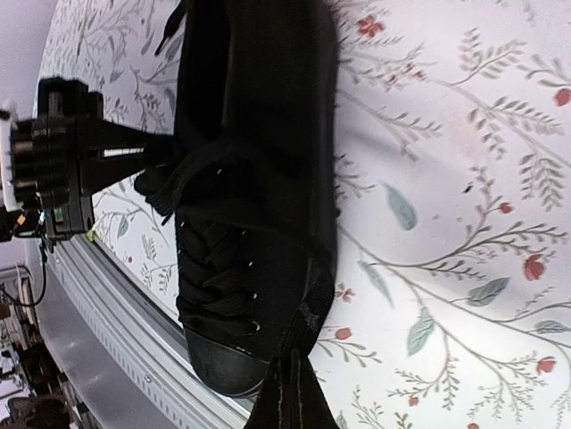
Operator: Less than 80 millimeters from the camera: is that where the spot at 505,317 is?
Robot: No.
Operator: Can you estimate how far the spot at 524,95 is from the spot at 505,317?
Robot: ~105 millimeters
Operator: Is the gap between the camera and the spot at 524,95 smaller than 220 millimeters?
Robot: Yes.
Operator: what is distance of the spot at 313,267 to the camera
Robot: It's 138 millimeters away.
